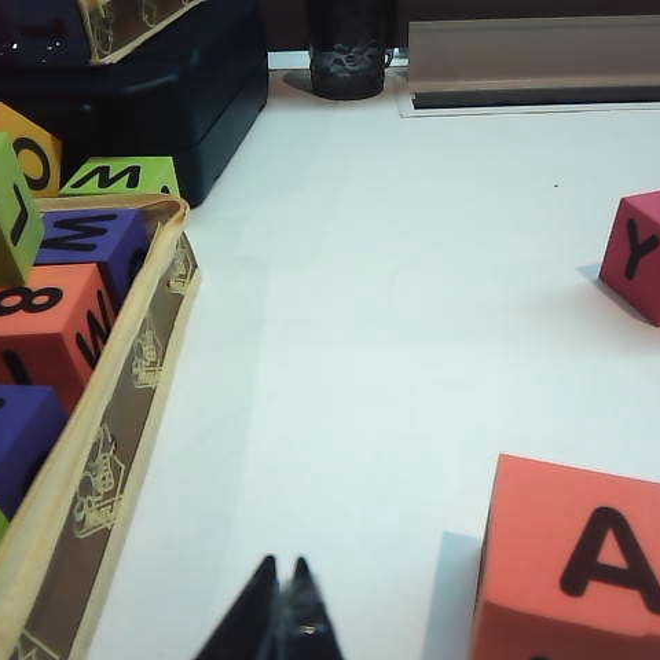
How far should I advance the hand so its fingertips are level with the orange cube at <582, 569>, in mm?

51 mm or so.

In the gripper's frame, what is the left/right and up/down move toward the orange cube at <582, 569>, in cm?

Go 7.2 cm to the right and 5.6 cm down.

